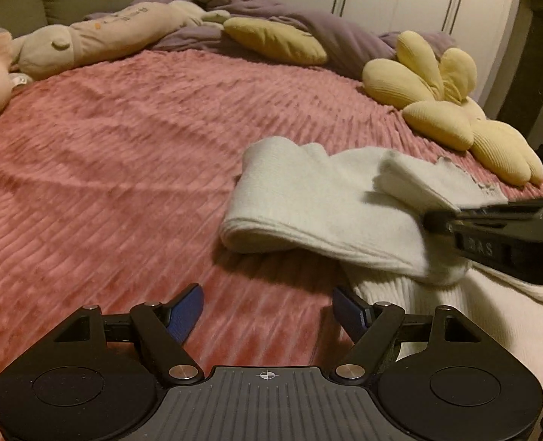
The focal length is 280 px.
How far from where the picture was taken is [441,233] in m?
0.161

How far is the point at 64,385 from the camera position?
45mm

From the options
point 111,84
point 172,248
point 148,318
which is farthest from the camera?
point 111,84

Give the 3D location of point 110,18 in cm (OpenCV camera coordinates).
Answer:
(-39.5, -50.4, 48.2)

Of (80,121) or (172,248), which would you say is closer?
(172,248)

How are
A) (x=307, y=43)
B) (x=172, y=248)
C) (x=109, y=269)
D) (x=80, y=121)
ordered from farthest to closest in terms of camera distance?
(x=307, y=43), (x=80, y=121), (x=172, y=248), (x=109, y=269)

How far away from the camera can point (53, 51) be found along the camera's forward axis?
0.369 m

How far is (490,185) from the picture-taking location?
0.353m

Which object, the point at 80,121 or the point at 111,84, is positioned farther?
the point at 111,84

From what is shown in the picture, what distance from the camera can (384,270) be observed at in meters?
0.156

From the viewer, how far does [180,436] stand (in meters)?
0.040

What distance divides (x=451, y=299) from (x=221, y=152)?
24.6cm

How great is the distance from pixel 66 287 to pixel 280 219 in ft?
0.454

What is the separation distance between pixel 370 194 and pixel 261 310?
0.409 feet

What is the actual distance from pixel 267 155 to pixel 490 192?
365 mm

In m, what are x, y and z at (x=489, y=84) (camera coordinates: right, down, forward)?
(1.680, -1.045, 1.504)

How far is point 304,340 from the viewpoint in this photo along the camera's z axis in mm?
143

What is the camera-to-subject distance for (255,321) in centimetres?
14.9

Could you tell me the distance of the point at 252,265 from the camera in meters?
0.179

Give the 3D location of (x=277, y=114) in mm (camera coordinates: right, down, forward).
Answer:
(9, -149, 379)

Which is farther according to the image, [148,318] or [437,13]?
[437,13]

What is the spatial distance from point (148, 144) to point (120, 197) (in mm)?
88

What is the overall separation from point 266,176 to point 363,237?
7.7 centimetres
